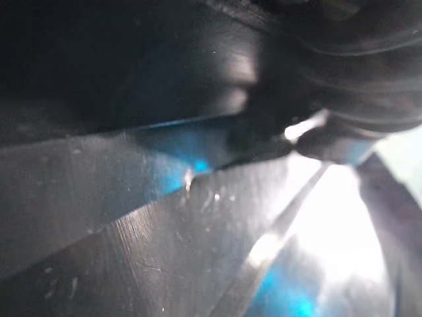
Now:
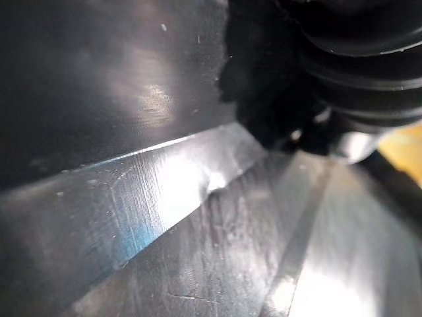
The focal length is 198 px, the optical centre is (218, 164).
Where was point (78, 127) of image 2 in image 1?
moved
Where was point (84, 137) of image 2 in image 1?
moved
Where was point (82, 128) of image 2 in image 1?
moved
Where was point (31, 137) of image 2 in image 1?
on the gripper
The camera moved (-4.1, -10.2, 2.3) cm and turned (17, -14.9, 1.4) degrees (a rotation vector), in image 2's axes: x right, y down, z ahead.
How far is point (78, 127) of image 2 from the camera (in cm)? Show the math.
Same point in image 1: it moved, so can't triangulate
Estimated depth: about 4.6 cm
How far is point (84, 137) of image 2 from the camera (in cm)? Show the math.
Same point in image 1: it moved, so can't triangulate
Estimated depth: about 4.8 cm
